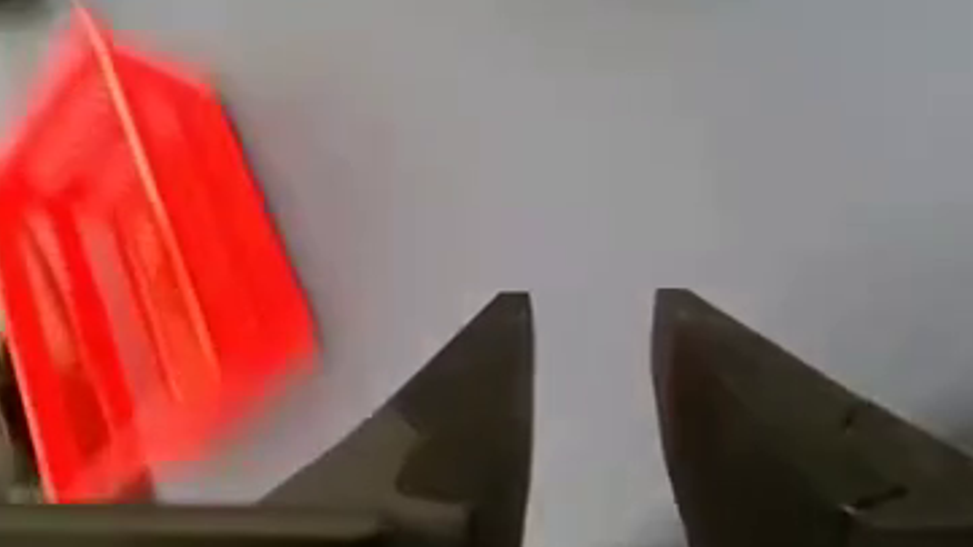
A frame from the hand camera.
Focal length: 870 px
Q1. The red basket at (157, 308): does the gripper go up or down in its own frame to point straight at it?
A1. down

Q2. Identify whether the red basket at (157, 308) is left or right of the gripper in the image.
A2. left

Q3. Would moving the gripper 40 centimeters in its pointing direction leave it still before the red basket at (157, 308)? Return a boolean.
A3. false

